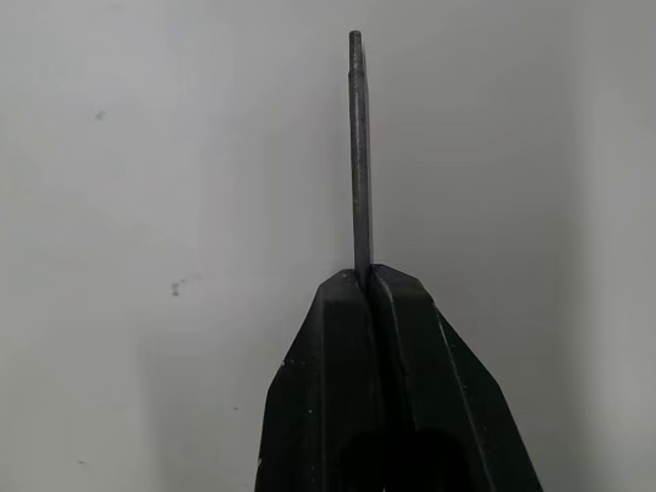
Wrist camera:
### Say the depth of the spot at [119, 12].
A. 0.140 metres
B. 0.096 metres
B

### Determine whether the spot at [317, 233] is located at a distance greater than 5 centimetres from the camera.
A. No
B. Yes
B

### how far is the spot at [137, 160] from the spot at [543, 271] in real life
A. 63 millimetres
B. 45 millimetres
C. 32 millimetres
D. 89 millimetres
D

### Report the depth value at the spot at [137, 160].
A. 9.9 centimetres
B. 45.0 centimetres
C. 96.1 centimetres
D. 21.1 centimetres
A

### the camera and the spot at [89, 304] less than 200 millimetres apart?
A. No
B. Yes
B

